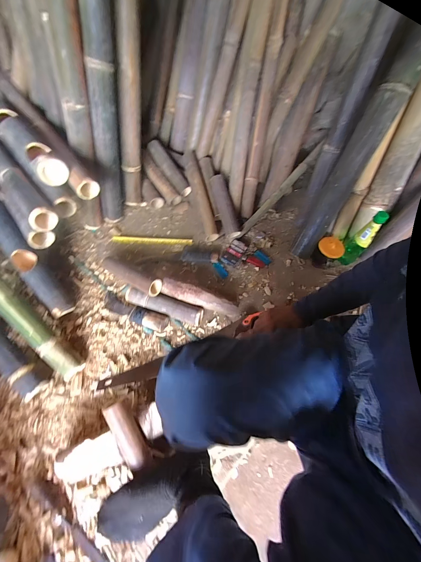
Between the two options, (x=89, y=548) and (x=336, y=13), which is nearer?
(x=89, y=548)

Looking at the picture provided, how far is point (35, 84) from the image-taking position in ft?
2.275

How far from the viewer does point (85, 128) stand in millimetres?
648

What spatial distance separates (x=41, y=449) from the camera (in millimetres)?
563

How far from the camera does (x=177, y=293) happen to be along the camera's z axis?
27.84 inches

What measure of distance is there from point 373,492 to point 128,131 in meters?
1.001

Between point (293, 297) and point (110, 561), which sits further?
point (293, 297)

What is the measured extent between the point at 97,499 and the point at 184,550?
0.324m

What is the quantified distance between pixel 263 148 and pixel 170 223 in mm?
429

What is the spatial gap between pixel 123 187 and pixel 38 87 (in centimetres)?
33.8

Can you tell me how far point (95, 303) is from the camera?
0.744 m

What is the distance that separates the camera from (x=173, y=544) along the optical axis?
1.064 ft

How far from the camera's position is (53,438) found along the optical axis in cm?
57.6

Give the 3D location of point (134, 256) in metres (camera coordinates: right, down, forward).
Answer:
(-0.265, -0.086, 0.811)

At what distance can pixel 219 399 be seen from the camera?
0.261m

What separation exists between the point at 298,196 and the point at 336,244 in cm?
30.8

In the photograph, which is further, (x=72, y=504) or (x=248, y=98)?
(x=248, y=98)

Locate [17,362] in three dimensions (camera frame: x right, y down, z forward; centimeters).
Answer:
(-48.4, 20.5, 58.7)

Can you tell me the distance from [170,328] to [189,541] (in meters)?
0.459

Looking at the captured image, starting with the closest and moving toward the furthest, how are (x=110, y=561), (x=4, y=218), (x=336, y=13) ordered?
(x=110, y=561) → (x=4, y=218) → (x=336, y=13)

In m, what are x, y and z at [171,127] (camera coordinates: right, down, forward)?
(-0.171, -0.673, 1.026)

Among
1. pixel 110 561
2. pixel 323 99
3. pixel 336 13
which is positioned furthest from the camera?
pixel 323 99

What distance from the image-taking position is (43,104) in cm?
72.1
